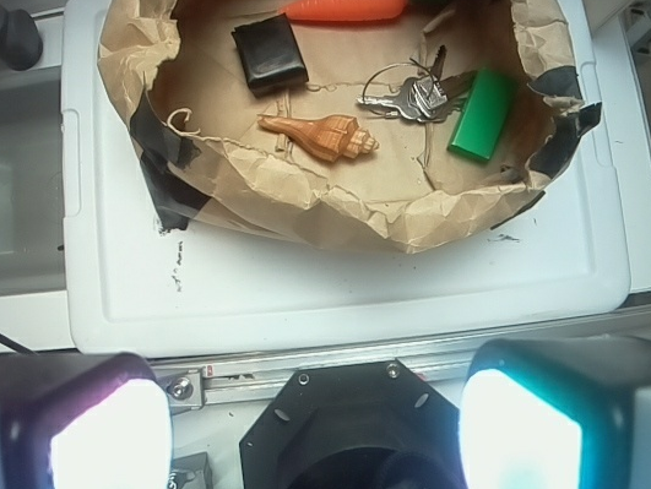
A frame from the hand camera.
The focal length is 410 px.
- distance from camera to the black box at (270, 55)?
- 0.273 m.
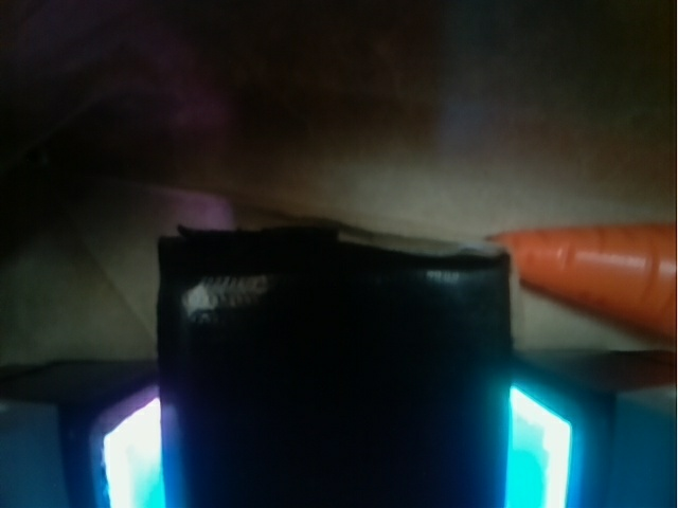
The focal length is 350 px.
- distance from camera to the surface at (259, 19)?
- 0.074 m.
